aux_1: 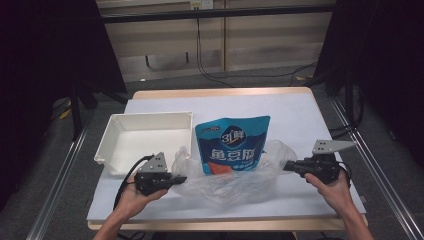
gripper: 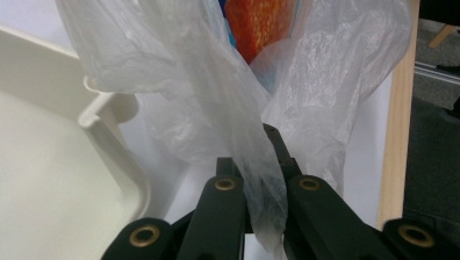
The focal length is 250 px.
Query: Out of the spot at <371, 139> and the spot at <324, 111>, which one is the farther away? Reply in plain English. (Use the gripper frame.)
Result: The more distant is the spot at <371, 139>.
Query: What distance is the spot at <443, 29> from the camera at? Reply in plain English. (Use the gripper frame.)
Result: Depth: 120.9 cm.
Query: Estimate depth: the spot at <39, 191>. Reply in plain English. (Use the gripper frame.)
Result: The camera is 16.6 cm from the spot at <39, 191>.
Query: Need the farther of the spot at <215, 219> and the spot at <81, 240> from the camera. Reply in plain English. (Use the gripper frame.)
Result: My answer is the spot at <81, 240>.
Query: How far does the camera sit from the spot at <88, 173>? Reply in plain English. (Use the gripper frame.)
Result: The depth is 17.3 cm.
